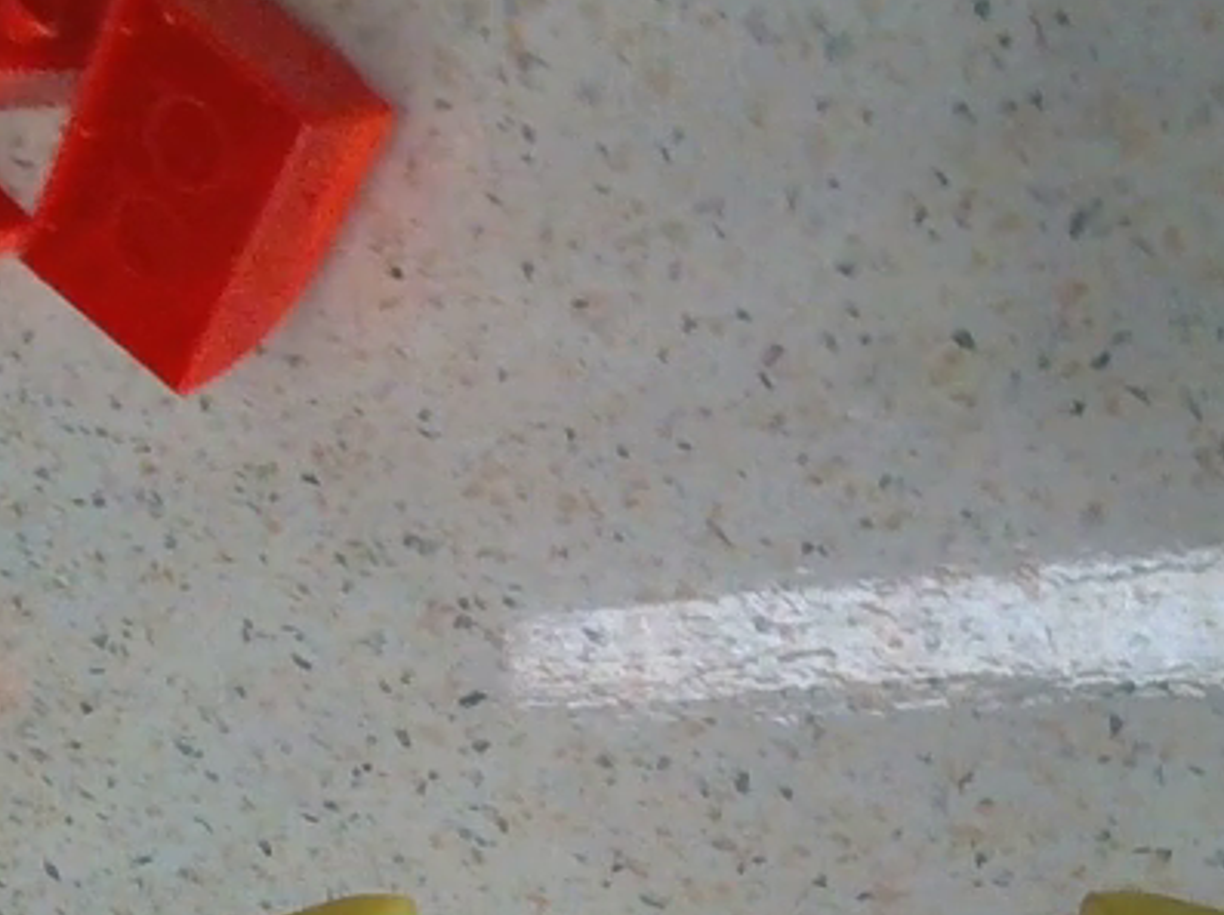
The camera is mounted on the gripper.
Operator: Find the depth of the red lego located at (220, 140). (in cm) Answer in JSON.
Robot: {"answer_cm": 15.5}
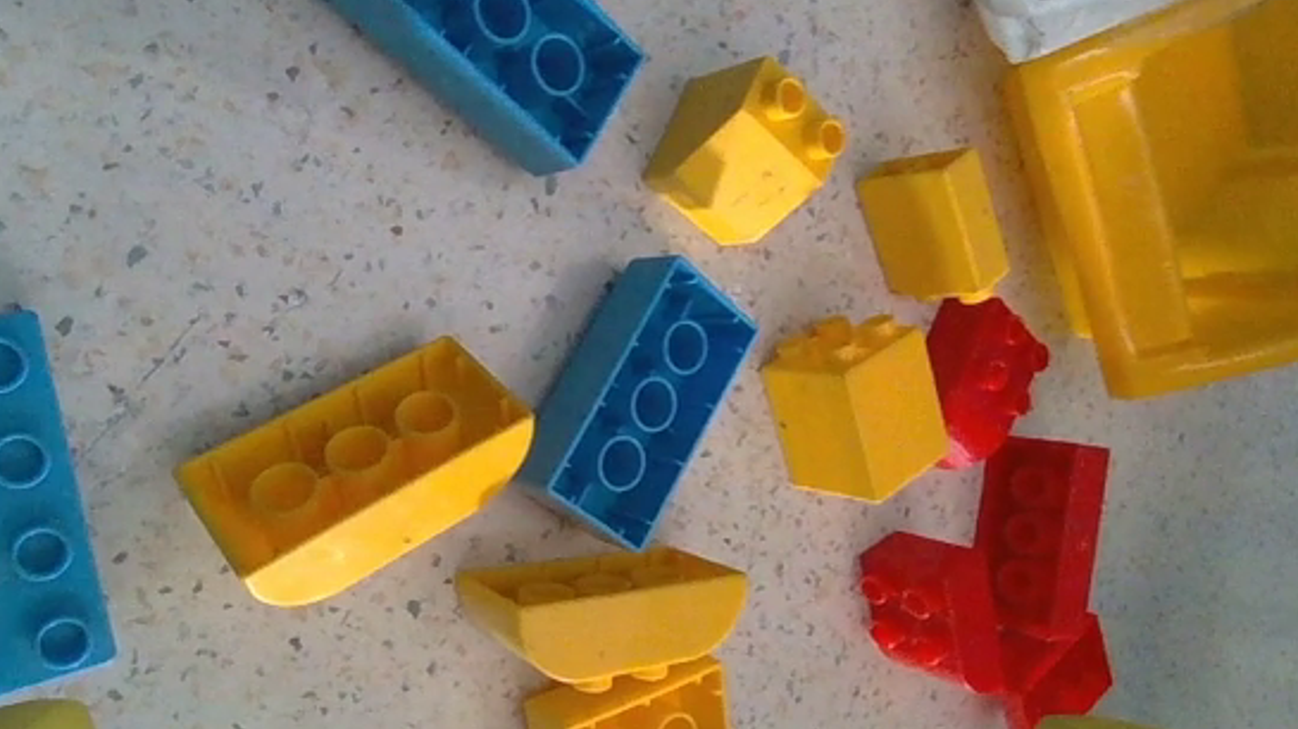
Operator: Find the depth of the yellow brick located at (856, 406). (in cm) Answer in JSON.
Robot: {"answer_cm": 23.9}
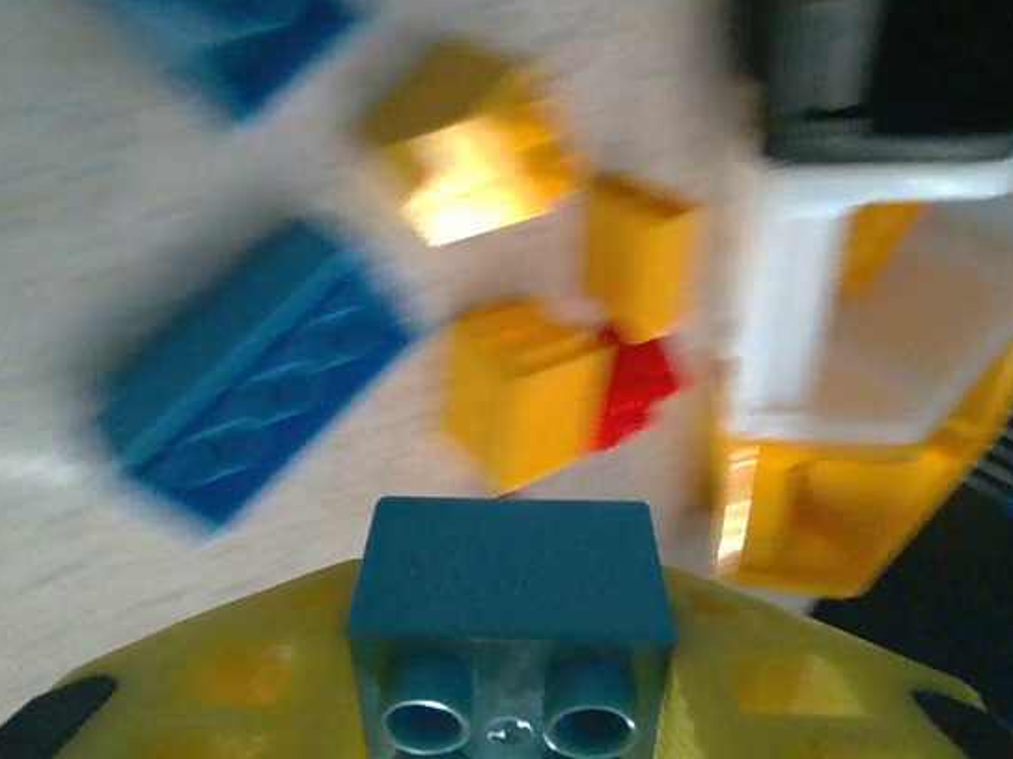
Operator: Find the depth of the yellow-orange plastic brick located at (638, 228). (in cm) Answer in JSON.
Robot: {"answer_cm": 19.6}
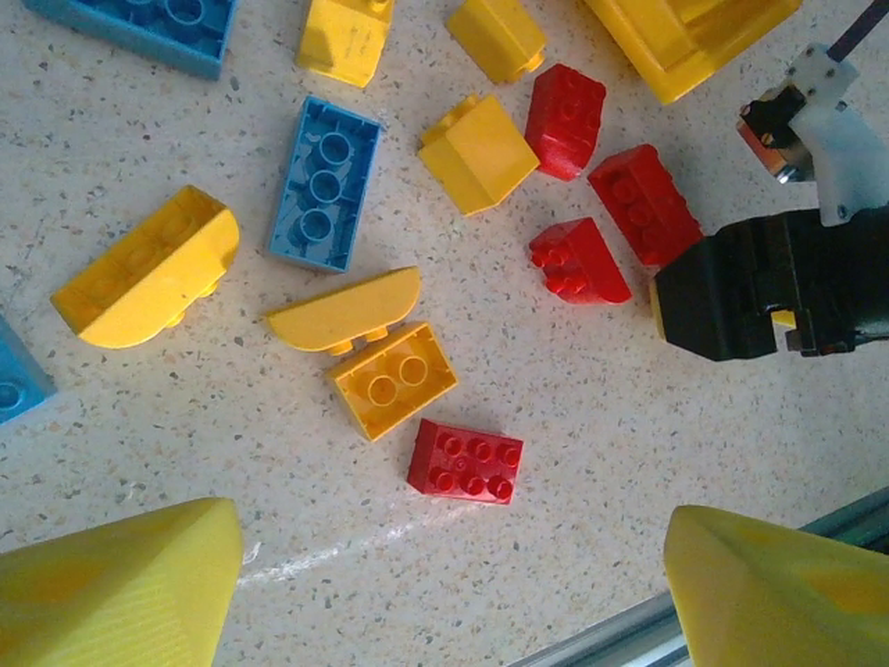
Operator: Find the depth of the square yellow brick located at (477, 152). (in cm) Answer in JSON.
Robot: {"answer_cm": 23.3}
